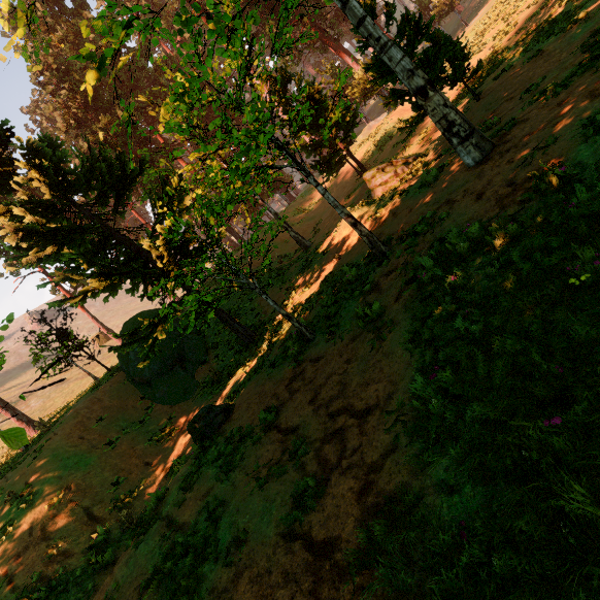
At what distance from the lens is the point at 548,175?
18.6ft

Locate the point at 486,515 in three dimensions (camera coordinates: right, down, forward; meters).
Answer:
(1.72, 1.99, 3.05)

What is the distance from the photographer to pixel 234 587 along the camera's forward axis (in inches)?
191

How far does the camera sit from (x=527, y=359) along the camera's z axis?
3636mm

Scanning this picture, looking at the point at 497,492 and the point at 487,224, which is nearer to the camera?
the point at 497,492

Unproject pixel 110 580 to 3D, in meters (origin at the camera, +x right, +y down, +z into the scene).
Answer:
(-4.09, 6.08, 7.21)

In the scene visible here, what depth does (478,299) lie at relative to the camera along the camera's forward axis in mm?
5205

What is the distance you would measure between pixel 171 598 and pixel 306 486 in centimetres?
294

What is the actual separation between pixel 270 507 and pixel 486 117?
14.7 m

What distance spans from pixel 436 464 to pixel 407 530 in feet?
2.43

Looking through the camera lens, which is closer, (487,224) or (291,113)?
(487,224)

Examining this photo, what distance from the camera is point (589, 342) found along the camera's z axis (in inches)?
130

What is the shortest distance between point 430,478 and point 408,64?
30.6 feet

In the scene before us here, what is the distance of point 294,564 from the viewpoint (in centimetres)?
436

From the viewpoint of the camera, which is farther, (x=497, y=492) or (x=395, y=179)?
(x=395, y=179)

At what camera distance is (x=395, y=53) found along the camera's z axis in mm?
8247

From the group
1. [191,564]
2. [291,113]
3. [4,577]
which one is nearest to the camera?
[191,564]

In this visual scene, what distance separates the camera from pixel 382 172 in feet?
53.3

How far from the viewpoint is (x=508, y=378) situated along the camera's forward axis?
12.6ft

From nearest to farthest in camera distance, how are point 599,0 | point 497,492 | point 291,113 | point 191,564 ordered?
point 497,492 < point 191,564 < point 291,113 < point 599,0

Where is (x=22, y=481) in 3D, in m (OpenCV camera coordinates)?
(-10.66, 6.99, 12.77)

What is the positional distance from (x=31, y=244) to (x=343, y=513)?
44.6 feet

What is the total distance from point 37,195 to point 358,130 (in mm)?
50060
